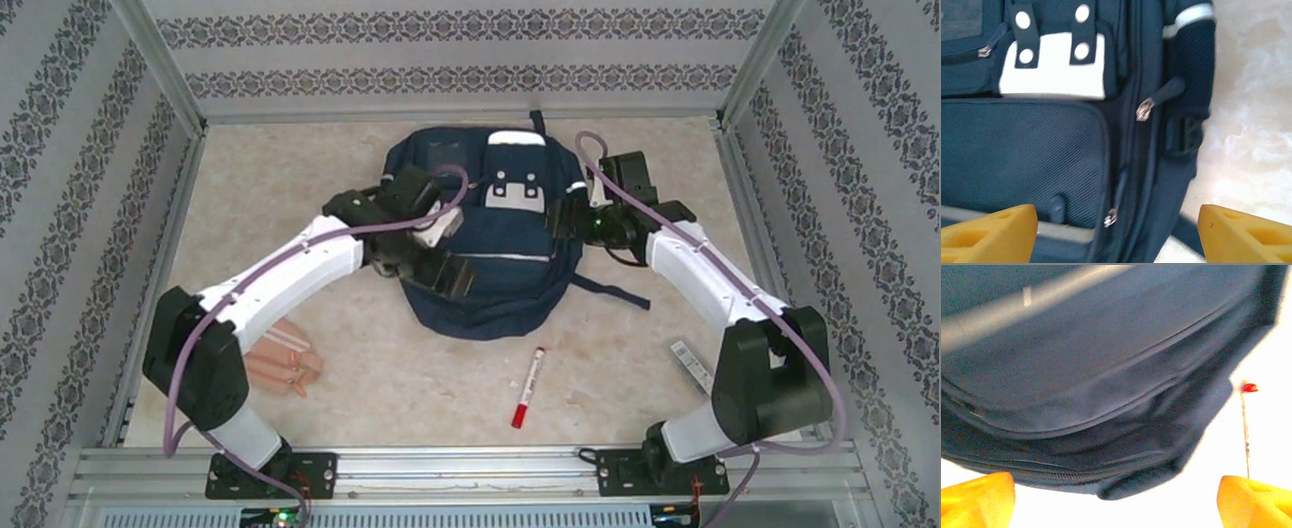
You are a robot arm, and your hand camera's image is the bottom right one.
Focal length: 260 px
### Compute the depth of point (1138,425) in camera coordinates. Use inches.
approx. 9.0 inches

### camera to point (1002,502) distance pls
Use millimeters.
approx. 86 millimeters

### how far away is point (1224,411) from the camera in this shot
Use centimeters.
approx. 26.4 centimeters

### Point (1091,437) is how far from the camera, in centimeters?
approx. 21.8 centimeters

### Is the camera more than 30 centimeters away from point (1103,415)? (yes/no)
no

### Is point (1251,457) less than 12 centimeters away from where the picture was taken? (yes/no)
no

